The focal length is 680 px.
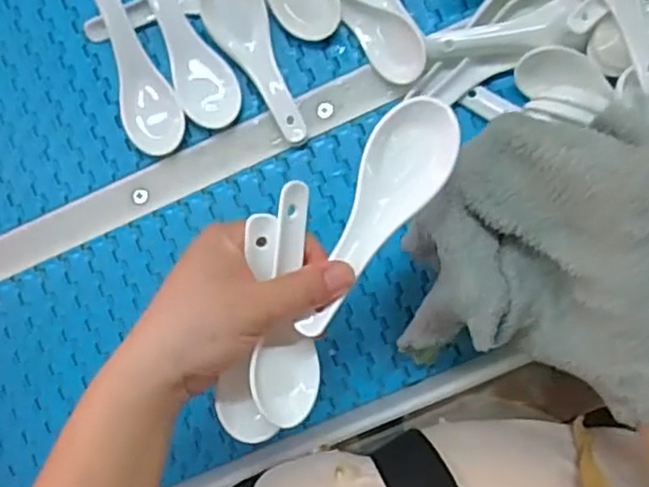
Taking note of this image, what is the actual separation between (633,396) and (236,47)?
1.097ft

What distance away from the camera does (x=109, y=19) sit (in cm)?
47.8

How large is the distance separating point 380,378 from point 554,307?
0.153m

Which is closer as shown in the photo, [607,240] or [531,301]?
[607,240]

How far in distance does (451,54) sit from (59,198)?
0.293 meters

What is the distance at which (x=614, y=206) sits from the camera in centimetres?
32.6

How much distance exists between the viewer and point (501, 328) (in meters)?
0.372

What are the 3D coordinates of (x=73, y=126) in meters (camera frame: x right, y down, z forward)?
(-0.185, -0.084, 0.500)

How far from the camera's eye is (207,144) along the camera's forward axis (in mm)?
500

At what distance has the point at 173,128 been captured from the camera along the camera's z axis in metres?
0.493

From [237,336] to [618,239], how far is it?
0.181 m

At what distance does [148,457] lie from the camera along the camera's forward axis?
32.6 cm

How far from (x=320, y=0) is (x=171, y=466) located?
0.345m

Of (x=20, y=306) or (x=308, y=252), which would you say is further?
(x=20, y=306)

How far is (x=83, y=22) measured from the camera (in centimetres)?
50.8

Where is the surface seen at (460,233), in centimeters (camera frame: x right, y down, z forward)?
(6.9, -0.3, 36.6)

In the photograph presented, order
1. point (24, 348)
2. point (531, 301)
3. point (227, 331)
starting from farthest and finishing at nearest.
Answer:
point (24, 348), point (531, 301), point (227, 331)

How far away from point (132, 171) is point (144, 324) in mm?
202

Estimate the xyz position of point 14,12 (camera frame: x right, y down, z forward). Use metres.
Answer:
(-0.229, -0.167, 0.506)

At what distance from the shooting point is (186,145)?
1.637ft

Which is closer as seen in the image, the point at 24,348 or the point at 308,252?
the point at 308,252

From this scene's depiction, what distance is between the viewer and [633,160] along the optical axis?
321 mm

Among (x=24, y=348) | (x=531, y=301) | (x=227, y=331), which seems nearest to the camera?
(x=227, y=331)
